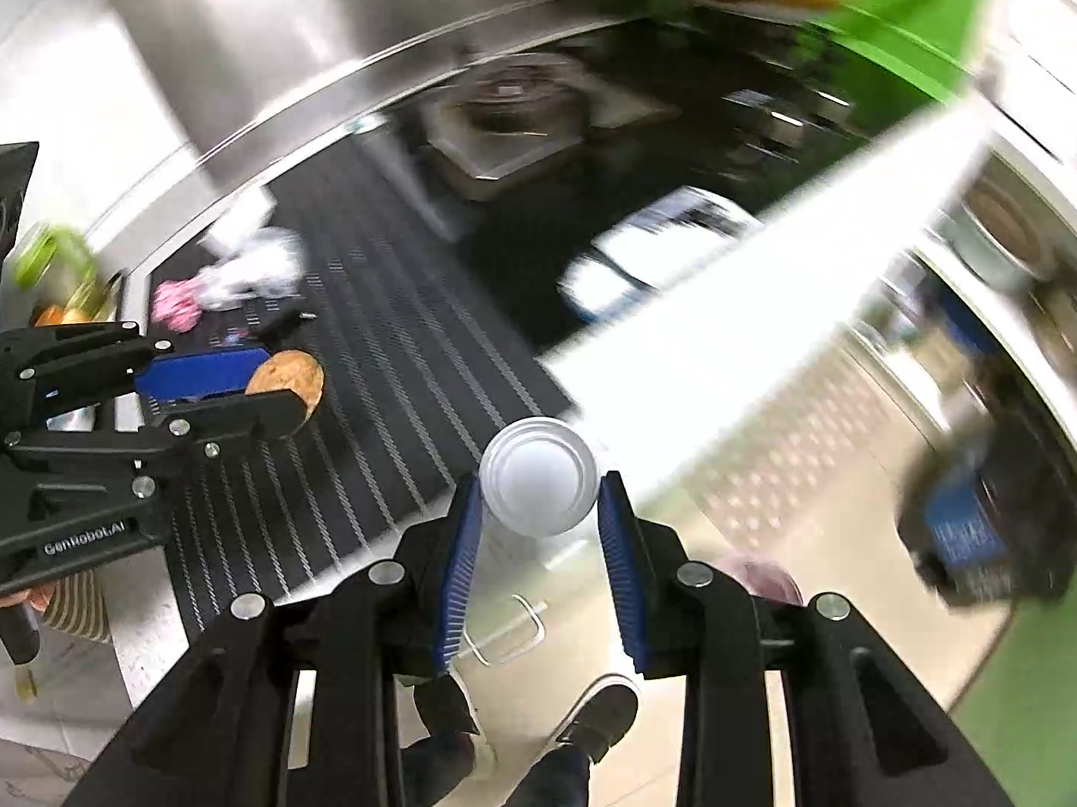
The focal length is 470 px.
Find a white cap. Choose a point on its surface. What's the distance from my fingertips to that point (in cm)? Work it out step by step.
Where the fingertips would meet: pixel (540, 501), depth ≈ 12.9 cm
White cap: pixel (538, 471), depth ≈ 12.5 cm
Ahead = object depth - fingertip depth = 12.5 - 12.9 = -0.4 cm
Right of the fingertips ≈ -0.1 cm
Down from the fingertips ≈ -1.0 cm
Total distance = √(ahead² + right² + down²) = √((-0.4)² + (-0.1)² + (-1.0)²) = 1.1 cm
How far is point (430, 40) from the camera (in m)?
0.46
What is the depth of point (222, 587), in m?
0.22
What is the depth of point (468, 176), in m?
0.36
